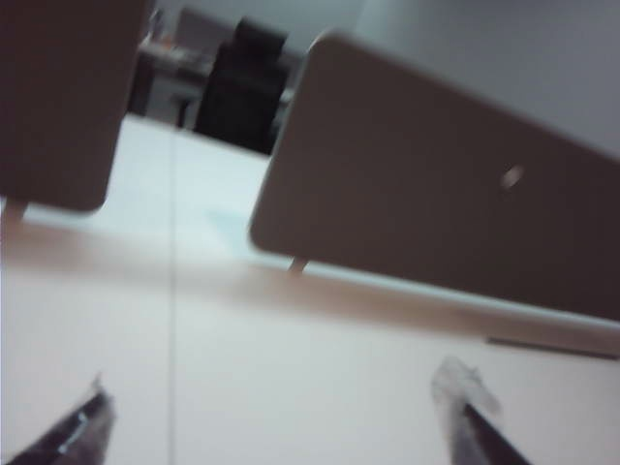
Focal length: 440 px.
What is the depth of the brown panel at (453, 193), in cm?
77.4
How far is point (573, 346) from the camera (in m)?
0.876
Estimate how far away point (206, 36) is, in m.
3.830
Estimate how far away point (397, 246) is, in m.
0.764
